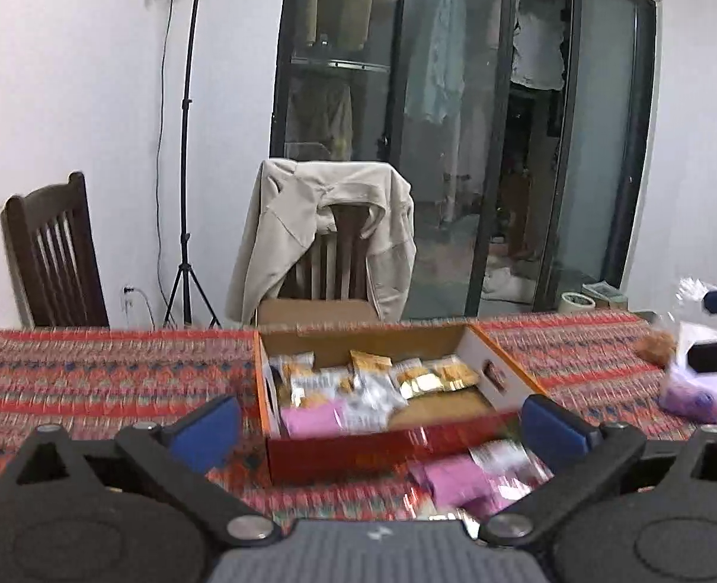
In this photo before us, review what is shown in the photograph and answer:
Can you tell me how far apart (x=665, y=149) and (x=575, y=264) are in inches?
40.55

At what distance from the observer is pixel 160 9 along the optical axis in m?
1.406

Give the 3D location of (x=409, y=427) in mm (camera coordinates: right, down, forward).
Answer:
(50, 136, 426)

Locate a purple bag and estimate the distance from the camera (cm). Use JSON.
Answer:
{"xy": [700, 396], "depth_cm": 51.2}

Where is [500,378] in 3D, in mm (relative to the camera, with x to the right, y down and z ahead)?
(192, 119, 574)

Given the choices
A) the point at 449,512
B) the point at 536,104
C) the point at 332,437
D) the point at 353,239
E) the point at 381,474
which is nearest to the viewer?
the point at 449,512

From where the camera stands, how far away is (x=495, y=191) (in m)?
2.306

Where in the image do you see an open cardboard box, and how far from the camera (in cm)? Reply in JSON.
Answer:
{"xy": [338, 452], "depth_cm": 41.9}

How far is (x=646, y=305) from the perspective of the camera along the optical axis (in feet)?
8.652

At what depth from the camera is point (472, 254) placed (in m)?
2.459

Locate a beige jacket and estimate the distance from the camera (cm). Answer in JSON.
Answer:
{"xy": [320, 227], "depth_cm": 137.4}

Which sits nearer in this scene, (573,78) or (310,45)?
(310,45)

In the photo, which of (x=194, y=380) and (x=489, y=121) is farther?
(x=489, y=121)

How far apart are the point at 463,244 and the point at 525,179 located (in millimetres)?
1033

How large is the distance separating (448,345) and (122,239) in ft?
4.029

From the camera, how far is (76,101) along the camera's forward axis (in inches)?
36.49

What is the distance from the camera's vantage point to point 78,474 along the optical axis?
67 mm

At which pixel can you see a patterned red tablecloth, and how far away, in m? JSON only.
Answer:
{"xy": [89, 387], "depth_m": 0.530}

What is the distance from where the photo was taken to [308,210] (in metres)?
1.344

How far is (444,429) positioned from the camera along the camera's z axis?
1.444ft

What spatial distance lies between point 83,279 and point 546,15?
308.3 cm
